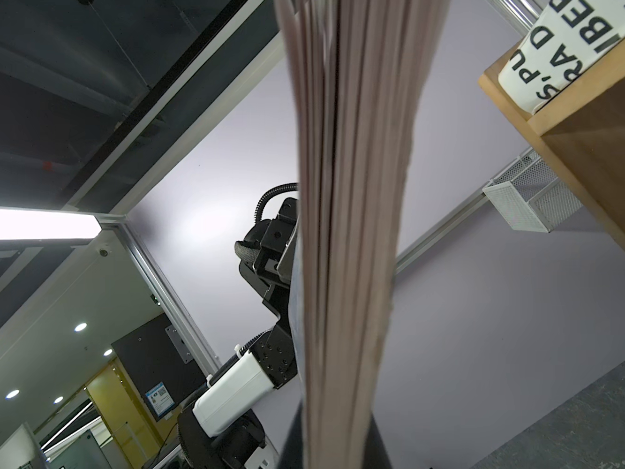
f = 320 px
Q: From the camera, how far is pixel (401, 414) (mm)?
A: 693 millimeters
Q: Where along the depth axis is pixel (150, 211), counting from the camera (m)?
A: 0.865 meters
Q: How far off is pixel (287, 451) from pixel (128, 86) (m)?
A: 2.648 meters
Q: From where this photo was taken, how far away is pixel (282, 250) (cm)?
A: 26.3 centimeters
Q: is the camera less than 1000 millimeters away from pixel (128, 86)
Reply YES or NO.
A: NO
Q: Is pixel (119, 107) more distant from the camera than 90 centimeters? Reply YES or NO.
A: YES
